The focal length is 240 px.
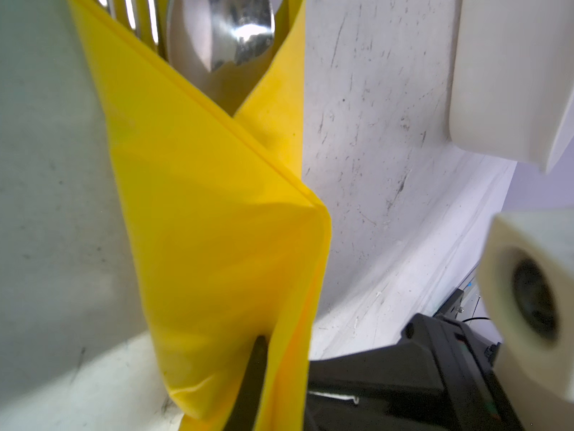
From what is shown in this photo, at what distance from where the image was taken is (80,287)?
0.236 ft

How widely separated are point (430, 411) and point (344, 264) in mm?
84

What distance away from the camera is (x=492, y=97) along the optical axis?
17.3 cm

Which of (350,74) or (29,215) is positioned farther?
(350,74)

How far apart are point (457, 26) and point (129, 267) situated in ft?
0.79

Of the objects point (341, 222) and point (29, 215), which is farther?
point (341, 222)

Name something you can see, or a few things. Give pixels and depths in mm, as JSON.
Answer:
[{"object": "shiny silver metal utensils", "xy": [224, 40], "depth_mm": 76}]

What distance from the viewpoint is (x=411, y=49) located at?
14.7 cm

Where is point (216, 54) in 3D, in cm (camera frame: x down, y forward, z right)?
(-4.8, 7.6, -2.3)

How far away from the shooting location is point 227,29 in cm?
7.6

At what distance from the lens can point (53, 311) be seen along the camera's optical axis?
69 mm

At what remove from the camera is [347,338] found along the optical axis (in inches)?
8.39

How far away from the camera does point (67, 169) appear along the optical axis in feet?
0.20

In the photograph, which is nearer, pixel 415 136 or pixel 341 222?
pixel 341 222

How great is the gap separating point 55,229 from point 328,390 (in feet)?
0.36

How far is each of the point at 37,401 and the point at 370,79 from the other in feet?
0.61

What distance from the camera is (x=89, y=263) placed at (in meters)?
0.07

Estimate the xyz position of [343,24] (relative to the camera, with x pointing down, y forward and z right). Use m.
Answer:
(-0.080, 0.109, 0.025)
